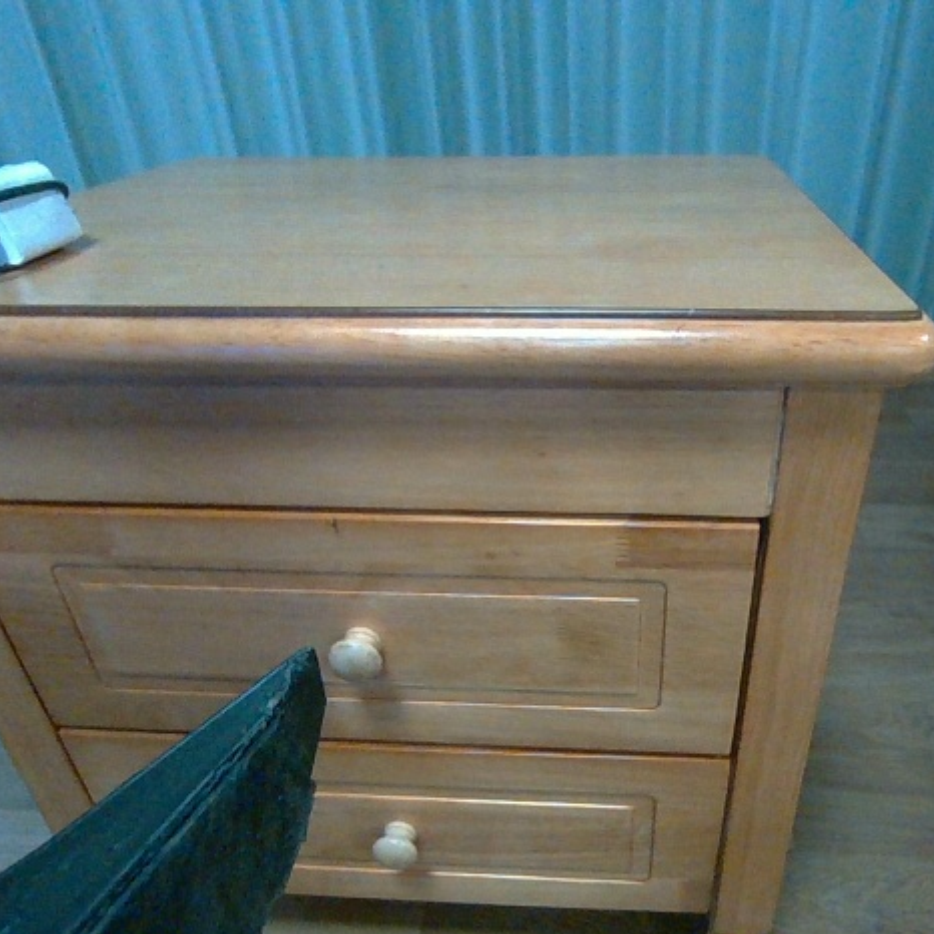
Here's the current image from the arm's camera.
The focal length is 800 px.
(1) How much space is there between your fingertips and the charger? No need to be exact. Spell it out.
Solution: thirty-six centimetres
